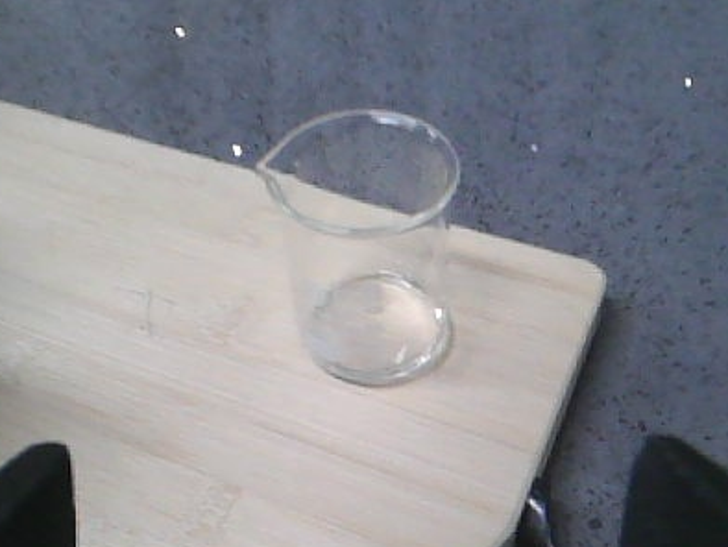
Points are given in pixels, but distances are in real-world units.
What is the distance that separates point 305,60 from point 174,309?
7.09 inches

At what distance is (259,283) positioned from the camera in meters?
0.287

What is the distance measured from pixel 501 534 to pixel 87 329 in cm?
13.8

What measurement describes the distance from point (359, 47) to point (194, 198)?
145 mm

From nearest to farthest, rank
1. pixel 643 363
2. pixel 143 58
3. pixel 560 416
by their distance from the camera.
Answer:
pixel 560 416
pixel 643 363
pixel 143 58

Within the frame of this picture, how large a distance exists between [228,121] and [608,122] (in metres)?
0.159

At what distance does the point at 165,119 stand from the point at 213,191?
83mm

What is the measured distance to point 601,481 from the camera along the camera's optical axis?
0.823 feet

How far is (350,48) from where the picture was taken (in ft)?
1.391

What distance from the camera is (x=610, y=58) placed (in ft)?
1.342

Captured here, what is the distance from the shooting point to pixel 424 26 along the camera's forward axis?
0.437m

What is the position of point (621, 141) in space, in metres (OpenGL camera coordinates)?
(0.104, 0.053, -0.364)

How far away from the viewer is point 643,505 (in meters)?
0.107

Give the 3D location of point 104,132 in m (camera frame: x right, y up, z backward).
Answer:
(-0.100, 0.055, -0.349)

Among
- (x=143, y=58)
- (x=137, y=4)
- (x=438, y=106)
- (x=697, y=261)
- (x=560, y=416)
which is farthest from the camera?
(x=137, y=4)

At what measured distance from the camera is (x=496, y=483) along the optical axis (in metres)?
0.231

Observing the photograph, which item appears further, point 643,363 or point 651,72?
point 651,72

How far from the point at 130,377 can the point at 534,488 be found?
0.117 metres

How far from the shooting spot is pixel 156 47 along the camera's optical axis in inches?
16.99

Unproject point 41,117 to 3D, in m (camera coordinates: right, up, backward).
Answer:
(-0.127, 0.062, -0.358)

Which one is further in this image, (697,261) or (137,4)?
(137,4)

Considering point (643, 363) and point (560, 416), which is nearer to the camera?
point (560, 416)

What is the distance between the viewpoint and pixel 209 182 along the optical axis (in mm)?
325
